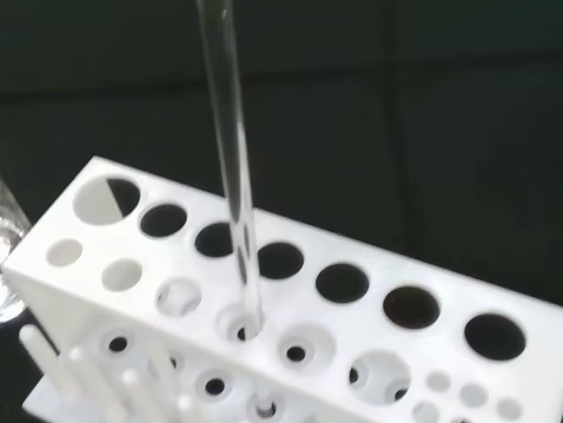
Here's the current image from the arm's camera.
Input: Is the spot at <555, 54> in front of the rod near <229, 146>, as seen from the camera?
Output: No.
Input: Do you think the rack near <357, 323> or the spot at <518, 81> is closer to the camera?
Output: The rack near <357, 323>.
Input: how far away is the spot at <518, 81> from the spot at <561, 7>
Output: About 8.7 centimetres.
